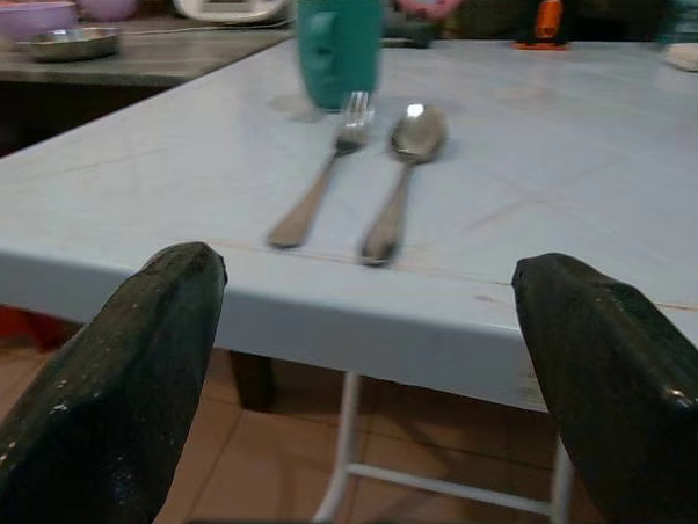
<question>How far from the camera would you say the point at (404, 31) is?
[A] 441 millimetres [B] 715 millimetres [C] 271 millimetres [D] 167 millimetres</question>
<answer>[B] 715 millimetres</answer>
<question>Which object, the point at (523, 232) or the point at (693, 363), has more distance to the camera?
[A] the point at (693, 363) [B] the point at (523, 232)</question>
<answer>[B] the point at (523, 232)</answer>
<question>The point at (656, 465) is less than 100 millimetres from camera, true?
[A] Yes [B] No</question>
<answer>[A] Yes</answer>
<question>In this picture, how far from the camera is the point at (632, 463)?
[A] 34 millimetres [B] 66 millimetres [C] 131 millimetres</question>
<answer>[B] 66 millimetres</answer>
